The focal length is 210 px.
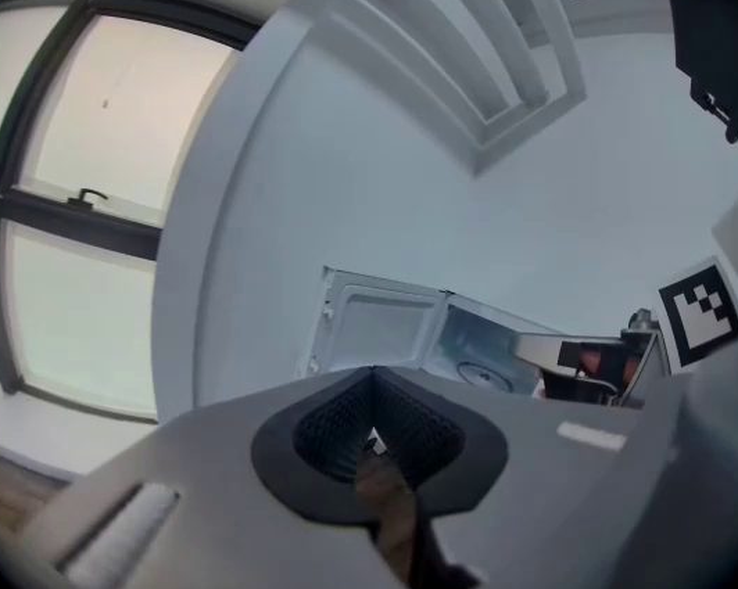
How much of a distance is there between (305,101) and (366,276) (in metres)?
0.483

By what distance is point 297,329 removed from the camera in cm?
58.1

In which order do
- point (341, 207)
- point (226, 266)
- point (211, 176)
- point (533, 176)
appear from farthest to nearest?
point (533, 176), point (341, 207), point (226, 266), point (211, 176)

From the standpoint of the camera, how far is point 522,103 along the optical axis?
0.633 metres

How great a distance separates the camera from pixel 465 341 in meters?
0.723

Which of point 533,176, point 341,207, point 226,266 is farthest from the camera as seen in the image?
point 533,176

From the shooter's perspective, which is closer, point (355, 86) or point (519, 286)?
point (355, 86)

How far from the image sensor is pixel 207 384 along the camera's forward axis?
481mm

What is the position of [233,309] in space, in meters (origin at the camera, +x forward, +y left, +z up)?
(0.472, 0.333, -0.044)

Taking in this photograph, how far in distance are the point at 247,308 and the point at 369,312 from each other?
1.039 ft

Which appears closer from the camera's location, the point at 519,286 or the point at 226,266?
the point at 226,266

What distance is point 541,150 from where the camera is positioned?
1.997 ft

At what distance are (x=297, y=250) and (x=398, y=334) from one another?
1.081 ft

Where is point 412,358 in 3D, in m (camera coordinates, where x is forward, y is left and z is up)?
(0.551, -0.116, -0.173)

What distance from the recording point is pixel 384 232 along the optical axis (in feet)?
2.162

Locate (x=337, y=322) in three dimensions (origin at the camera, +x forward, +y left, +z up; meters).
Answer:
(0.367, 0.055, -0.049)

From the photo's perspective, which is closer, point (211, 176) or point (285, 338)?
point (211, 176)

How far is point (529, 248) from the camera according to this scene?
2.199 ft

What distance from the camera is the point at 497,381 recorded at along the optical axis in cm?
54.7

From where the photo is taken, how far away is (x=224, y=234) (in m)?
0.409

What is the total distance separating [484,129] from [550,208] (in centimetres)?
59.5

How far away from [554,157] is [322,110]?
90.5cm

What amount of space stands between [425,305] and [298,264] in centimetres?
33.9
